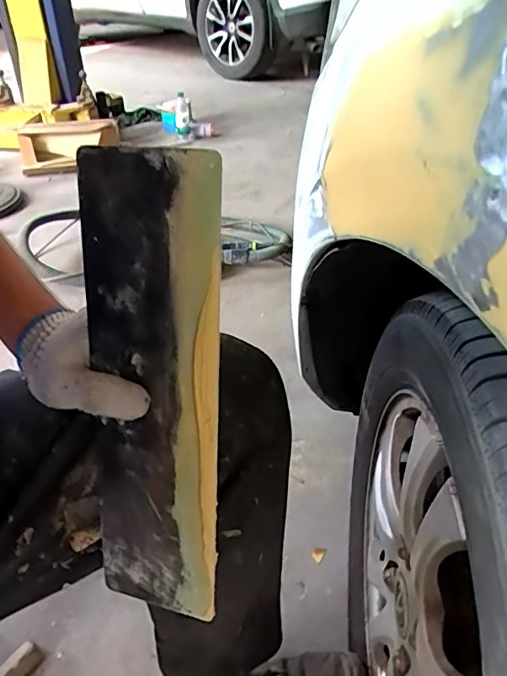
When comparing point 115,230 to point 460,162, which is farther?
point 115,230

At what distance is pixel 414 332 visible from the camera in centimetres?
40.8

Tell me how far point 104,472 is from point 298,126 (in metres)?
2.551

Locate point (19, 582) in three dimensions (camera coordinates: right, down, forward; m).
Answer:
(-0.175, 0.183, 0.378)

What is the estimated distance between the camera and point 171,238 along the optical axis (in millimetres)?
283

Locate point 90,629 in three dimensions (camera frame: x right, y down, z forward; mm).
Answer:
(-225, 402, 697)

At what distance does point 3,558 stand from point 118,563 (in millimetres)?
80

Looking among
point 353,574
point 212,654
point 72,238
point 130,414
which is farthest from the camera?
point 72,238

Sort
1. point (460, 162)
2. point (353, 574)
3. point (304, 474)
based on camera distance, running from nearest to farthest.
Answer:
point (460, 162) → point (353, 574) → point (304, 474)

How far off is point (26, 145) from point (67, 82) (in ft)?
1.385

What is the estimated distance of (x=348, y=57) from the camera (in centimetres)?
46.4

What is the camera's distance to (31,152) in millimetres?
2220

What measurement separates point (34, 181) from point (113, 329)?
85.06 inches

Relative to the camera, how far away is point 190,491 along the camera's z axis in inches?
13.17

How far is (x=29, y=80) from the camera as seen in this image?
7.935 ft

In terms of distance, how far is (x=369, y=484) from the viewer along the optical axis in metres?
0.632

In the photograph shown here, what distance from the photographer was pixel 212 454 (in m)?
0.317

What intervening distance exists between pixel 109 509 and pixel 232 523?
9.0cm

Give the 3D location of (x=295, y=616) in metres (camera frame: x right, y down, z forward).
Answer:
(0.059, 0.394, 0.713)

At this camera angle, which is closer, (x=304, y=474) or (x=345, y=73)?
(x=345, y=73)

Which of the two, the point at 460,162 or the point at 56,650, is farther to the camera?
the point at 56,650

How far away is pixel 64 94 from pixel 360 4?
2335mm

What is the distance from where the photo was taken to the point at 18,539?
14.16 inches
